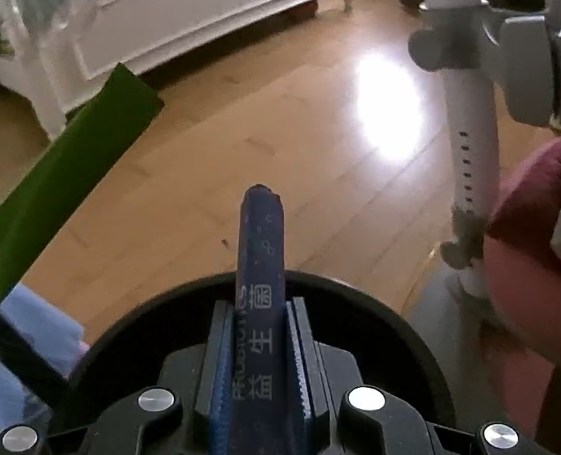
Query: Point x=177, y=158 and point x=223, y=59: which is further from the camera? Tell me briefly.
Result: Point x=223, y=59.
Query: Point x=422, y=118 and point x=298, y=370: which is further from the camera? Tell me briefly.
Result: Point x=422, y=118.
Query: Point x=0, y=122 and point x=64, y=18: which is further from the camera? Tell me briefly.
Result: Point x=0, y=122.
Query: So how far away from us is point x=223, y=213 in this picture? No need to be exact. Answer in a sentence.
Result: The depth is 114cm.
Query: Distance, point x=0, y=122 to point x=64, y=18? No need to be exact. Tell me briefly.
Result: Somewhere around 104cm.
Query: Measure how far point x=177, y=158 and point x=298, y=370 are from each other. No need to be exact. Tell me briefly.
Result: roughly 134cm
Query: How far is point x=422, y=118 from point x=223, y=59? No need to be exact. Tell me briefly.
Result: Around 106cm.
